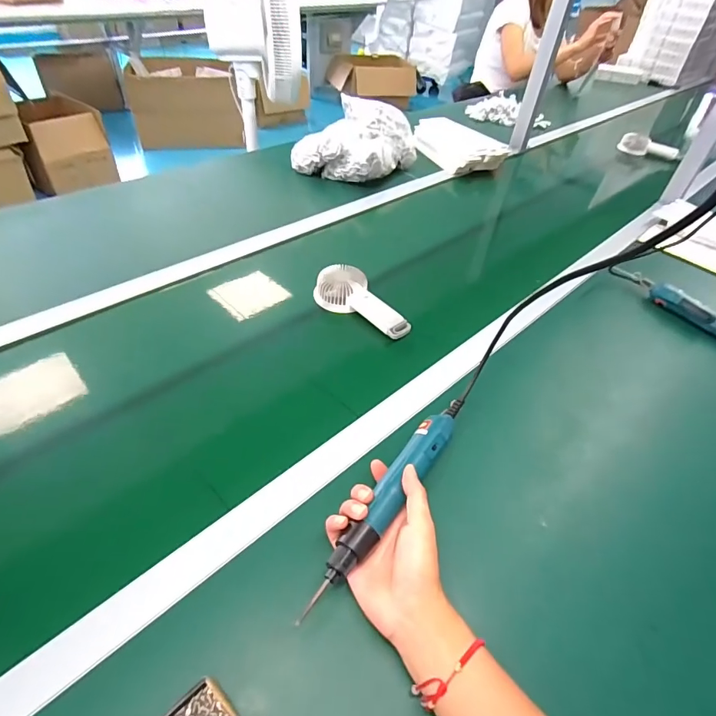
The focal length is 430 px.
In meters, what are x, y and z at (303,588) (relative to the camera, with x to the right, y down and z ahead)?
(-0.052, 0.217, 0.406)

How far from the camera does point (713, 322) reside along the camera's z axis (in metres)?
0.678

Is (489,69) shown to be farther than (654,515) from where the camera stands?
Yes

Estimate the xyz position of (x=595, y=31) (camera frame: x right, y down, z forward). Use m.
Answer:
(0.797, -1.099, 1.454)

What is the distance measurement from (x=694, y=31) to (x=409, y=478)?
7.353ft

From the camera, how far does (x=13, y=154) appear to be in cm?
182.7

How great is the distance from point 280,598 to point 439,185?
970 millimetres

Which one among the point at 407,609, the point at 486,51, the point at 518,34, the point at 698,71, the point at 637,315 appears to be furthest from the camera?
the point at 698,71

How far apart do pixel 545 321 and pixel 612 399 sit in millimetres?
166

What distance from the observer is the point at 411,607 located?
34.9 centimetres

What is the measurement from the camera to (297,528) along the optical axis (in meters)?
0.438

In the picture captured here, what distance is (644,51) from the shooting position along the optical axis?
1.897 metres

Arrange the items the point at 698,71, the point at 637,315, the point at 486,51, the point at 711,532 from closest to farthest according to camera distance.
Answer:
the point at 711,532 → the point at 637,315 → the point at 486,51 → the point at 698,71

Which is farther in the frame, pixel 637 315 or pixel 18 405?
pixel 18 405

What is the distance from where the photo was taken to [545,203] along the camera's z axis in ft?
5.344

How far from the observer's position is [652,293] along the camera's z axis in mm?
731

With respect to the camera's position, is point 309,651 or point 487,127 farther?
point 487,127

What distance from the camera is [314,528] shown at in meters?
0.437

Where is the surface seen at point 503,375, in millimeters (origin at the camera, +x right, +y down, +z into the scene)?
(205, 24, 610)

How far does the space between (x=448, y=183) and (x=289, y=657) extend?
103.2 centimetres

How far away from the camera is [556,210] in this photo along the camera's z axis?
160.0 centimetres

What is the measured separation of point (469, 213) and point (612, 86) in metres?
1.261

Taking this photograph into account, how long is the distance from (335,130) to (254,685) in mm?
982
